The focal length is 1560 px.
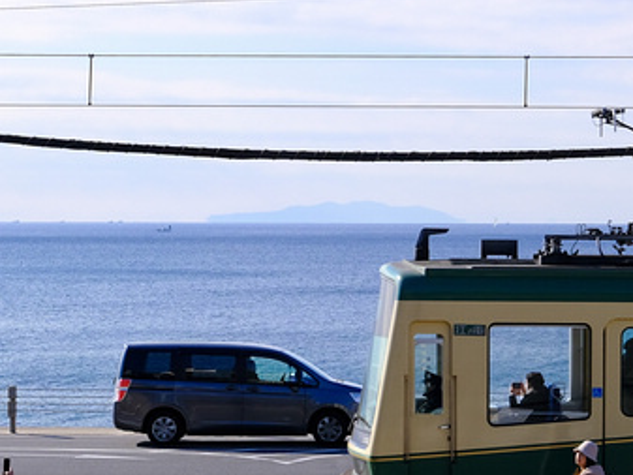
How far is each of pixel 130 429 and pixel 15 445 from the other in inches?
89.1

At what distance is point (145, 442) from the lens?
29.4 meters

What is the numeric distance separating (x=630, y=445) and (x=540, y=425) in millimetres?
916

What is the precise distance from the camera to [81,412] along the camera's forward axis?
57.8 meters

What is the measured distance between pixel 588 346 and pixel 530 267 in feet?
3.20

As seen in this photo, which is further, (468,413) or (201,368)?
(201,368)

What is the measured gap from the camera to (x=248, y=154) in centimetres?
1494

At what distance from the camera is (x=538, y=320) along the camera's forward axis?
606 inches

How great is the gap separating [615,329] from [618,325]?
57 millimetres

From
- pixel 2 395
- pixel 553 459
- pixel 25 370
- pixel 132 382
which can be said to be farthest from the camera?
pixel 25 370

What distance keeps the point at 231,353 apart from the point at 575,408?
47.5ft

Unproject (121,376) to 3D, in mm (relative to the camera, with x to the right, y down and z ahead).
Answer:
(-3683, 2626, 29421)

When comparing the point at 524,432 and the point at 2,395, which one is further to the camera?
the point at 2,395

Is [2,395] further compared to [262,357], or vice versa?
[2,395]

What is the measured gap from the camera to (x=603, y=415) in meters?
15.3

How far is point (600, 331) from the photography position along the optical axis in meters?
15.4

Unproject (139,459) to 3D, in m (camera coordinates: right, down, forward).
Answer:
(-2.97, 3.74, 26.23)

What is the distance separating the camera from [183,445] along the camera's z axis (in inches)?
1135

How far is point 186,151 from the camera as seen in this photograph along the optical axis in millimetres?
14556

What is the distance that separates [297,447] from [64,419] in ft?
93.2

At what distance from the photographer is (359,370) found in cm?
7571

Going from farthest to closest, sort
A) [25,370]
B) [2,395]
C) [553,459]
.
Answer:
[25,370], [2,395], [553,459]

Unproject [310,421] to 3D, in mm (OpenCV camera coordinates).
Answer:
(-104, 3418, 28815)
